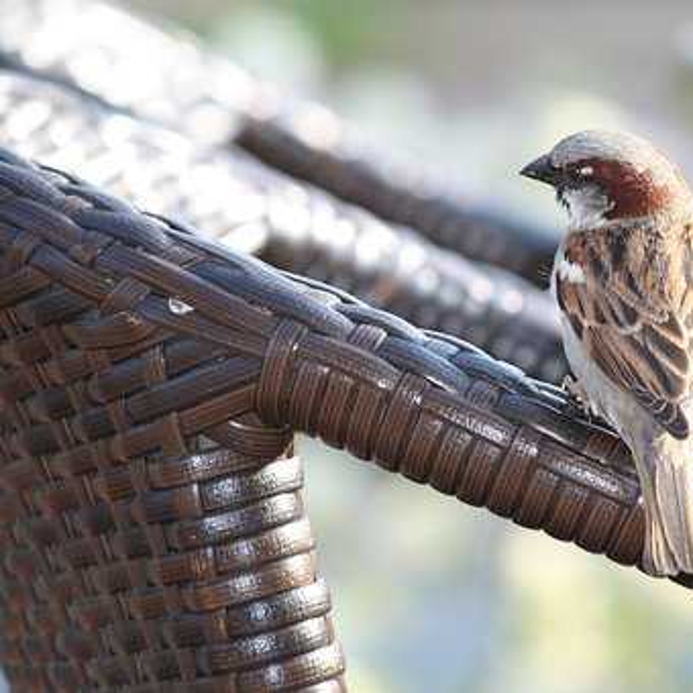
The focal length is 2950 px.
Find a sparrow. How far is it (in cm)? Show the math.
Location: (643, 318)
Edges: (606, 131), (687, 571)
Span in the image = sqrt((687 - 606)^2 + (571 - 131)^2) = 447 px
Real span: about 12.8 cm
Distance = focal length * real span / span in the image = 2950 * 12.8 / 447 = 84.5 cm
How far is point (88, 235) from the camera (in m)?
0.794
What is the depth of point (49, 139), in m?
0.967
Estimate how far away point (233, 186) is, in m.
1.005
